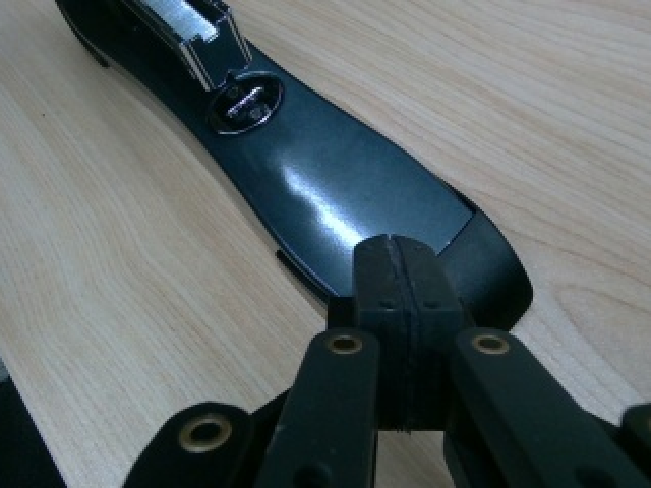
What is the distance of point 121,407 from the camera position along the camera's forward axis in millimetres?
131

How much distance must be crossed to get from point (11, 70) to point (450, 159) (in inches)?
8.18

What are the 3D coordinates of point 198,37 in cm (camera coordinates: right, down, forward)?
(-3.6, -5.8, 12.6)

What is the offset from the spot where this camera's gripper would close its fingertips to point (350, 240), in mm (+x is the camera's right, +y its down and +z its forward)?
(-8, -7, 11)

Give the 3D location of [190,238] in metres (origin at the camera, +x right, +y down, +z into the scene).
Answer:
(-0.045, -0.002, 0.152)

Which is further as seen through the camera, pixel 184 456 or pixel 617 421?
pixel 617 421

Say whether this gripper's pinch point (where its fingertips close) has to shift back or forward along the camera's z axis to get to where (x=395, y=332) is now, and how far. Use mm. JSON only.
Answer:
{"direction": "back", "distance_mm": 47}

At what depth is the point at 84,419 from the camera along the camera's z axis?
13.2 cm

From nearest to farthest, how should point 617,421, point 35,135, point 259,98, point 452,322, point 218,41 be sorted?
1. point 452,322
2. point 617,421
3. point 218,41
4. point 259,98
5. point 35,135

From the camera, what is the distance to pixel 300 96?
5.91 inches

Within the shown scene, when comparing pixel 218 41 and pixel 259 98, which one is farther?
pixel 259 98

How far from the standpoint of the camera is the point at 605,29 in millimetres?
153

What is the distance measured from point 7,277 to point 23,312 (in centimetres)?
1.7

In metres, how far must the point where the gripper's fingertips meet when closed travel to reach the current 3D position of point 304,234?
0.028

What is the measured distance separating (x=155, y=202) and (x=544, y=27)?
15.7 cm

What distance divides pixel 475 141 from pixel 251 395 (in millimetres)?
106

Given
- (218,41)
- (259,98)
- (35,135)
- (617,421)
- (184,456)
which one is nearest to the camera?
(184,456)

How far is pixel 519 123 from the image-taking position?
14.4 centimetres

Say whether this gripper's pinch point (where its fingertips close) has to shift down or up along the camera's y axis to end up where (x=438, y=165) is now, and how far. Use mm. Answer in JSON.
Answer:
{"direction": "up", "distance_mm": 32}

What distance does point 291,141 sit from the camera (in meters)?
0.143

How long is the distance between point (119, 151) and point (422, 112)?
11.7 cm

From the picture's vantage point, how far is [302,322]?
0.131m

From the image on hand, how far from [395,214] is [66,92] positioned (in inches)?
6.44

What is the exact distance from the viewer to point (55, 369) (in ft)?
0.463

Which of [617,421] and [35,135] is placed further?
[35,135]

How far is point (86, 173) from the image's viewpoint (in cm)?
17.5

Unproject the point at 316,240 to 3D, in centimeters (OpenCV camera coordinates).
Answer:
(-0.2, -0.1, 12.6)
